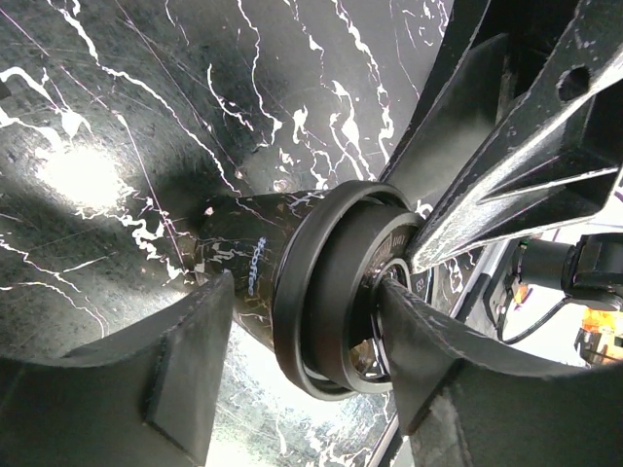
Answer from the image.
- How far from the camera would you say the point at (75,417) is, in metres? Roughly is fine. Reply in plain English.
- Seen from the camera, the point at (75,417) lies at a depth of 0.05 metres.
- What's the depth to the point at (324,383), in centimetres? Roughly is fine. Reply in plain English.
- The point at (324,383) appears at a camera distance of 14 centimetres.
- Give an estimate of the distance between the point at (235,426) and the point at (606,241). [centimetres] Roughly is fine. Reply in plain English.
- From the point at (235,426) to the point at (606,241) it is 45 centimetres.
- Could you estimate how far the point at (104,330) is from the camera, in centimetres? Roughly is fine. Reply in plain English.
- The distance from the camera to the point at (104,330) is 18 centimetres.
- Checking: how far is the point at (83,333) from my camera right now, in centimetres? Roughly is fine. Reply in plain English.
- The depth of the point at (83,333) is 17 centimetres.
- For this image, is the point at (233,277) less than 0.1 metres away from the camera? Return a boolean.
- false
